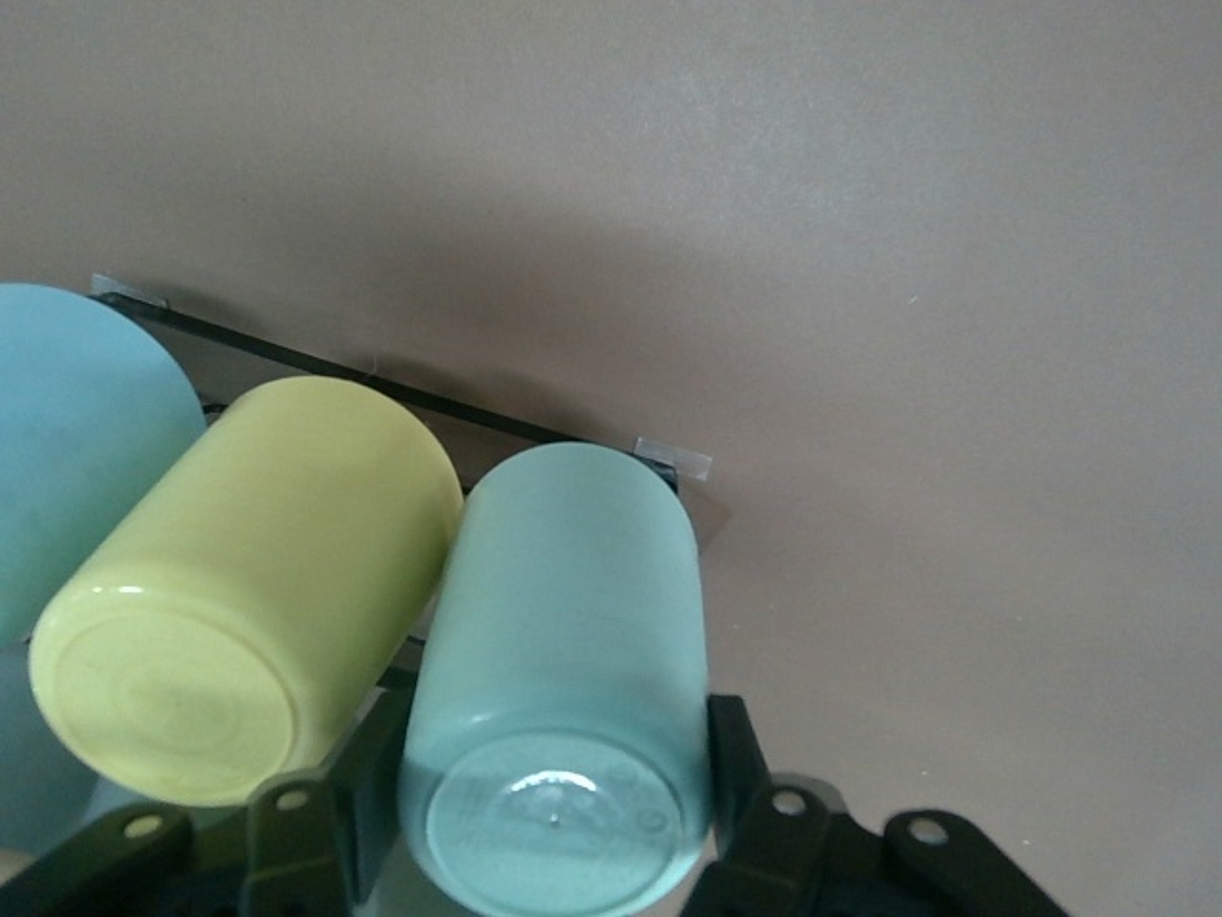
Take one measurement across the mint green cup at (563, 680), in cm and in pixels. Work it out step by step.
Actual size ~ 5.5 cm
Edge pixels: (419, 680), (707, 680)
Size in pixels = 707 - 419 = 288 px
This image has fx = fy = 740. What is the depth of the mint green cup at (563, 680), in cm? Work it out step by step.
Distance from the camera = focal length * actual size / size in pixels = 740 * 5.5 / 288 = 14.1 cm
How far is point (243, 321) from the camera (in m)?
0.272
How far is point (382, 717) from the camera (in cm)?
14.2
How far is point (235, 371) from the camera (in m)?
0.274
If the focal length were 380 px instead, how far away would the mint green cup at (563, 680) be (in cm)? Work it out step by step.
Distance from the camera = focal length * actual size / size in pixels = 380 * 5.5 / 288 = 7.3 cm
